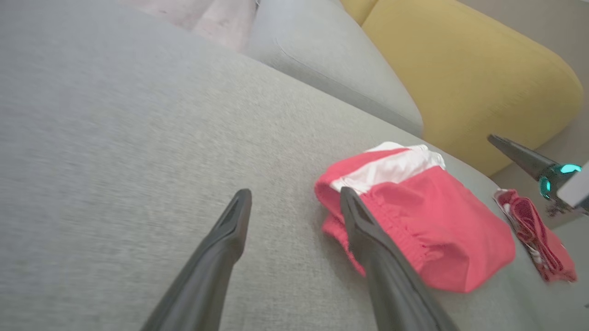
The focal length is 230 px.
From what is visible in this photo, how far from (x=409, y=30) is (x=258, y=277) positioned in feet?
4.08

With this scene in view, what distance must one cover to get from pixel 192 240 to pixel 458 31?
105.3cm

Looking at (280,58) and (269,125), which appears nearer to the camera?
(269,125)

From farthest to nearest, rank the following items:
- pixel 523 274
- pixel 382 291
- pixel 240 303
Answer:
1. pixel 523 274
2. pixel 240 303
3. pixel 382 291

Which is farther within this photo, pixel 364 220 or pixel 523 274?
pixel 523 274

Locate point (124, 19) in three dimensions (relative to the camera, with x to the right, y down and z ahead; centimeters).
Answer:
(-19.4, -17.9, 24.5)

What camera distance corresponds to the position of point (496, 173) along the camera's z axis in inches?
31.72

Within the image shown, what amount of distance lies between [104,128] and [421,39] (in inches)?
44.80

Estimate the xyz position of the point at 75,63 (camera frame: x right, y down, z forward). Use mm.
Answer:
(-178, -92, 172)

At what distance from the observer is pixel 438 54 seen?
2.652 ft

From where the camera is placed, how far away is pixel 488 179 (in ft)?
1.78

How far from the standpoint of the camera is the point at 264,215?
0.17 metres

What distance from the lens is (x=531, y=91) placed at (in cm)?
55.7

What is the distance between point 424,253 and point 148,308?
0.541ft

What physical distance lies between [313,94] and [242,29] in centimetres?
131.4

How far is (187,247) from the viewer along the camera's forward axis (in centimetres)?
13.1

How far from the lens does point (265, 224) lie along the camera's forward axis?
0.532 feet

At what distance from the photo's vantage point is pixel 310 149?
0.24 m

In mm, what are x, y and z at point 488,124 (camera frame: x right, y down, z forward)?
(562, -149, 631)

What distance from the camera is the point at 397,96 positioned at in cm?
68.0

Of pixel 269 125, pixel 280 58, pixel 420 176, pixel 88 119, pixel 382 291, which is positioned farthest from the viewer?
pixel 280 58

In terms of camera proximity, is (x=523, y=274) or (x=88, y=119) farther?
(x=523, y=274)

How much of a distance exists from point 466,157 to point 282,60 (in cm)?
65.4
